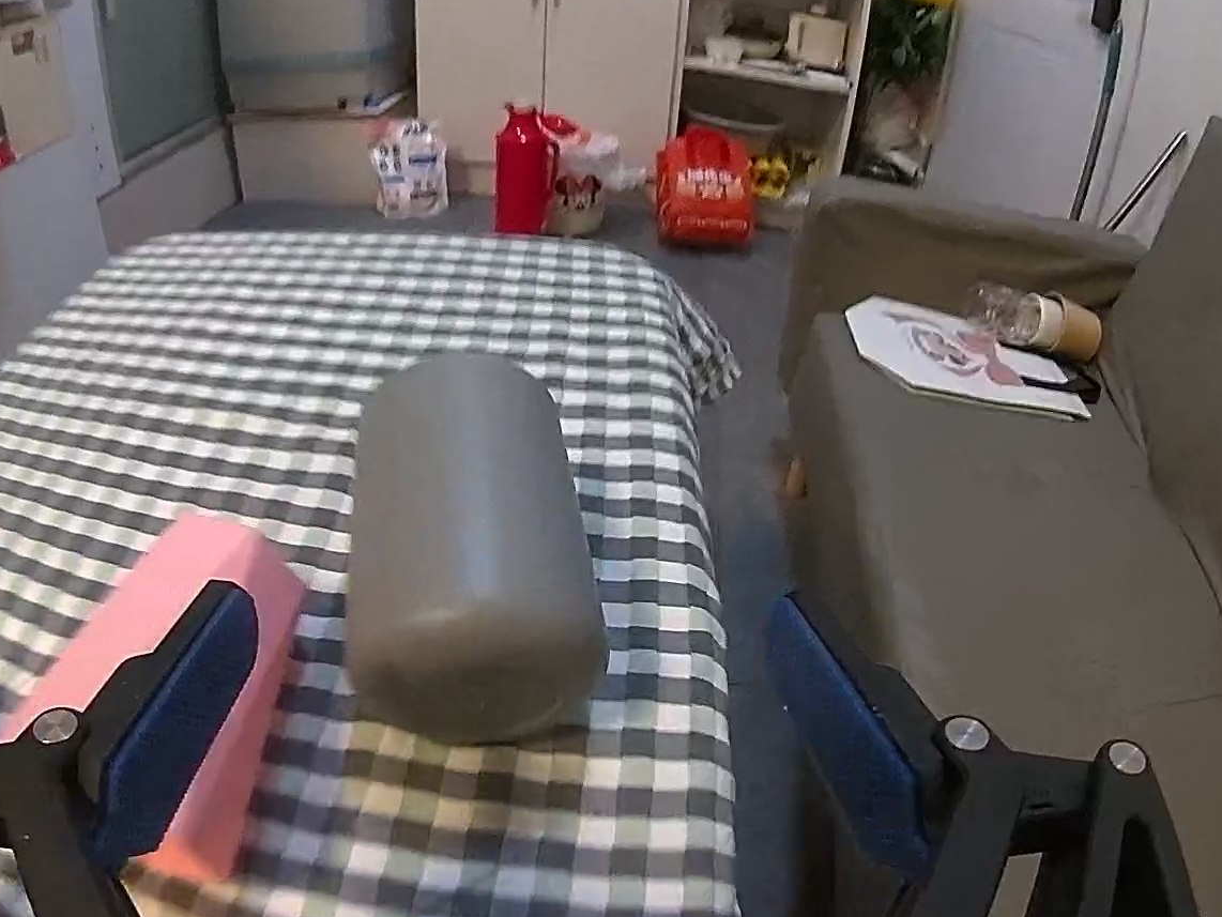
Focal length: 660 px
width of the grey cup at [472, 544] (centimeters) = 6
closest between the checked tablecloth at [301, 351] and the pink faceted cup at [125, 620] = pink faceted cup
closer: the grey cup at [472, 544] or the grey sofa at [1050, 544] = grey cup
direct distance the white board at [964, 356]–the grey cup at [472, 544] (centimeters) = 78
